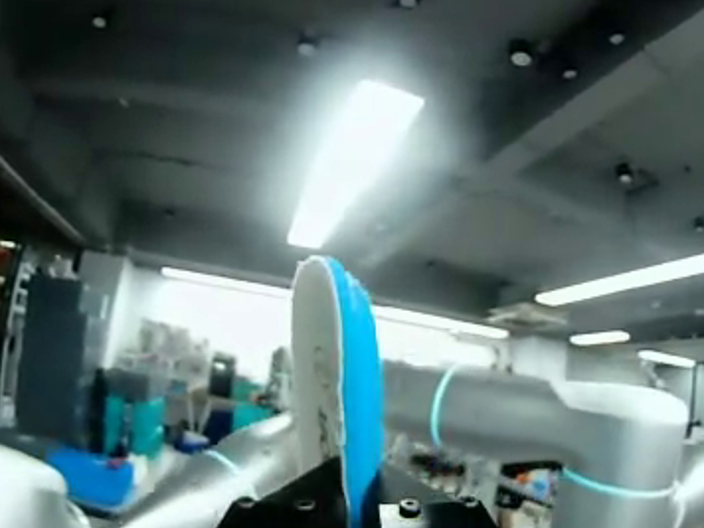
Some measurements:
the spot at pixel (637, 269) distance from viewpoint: 9.9 feet
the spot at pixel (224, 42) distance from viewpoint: 7.3 feet
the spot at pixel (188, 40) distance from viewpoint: 7.2 feet
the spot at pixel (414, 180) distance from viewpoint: 10.2 feet
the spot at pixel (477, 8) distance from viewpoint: 5.6 feet
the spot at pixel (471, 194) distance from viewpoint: 9.2 feet
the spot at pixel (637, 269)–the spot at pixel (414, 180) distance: 6.8 feet
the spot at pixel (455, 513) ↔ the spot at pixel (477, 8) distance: 7.2 feet
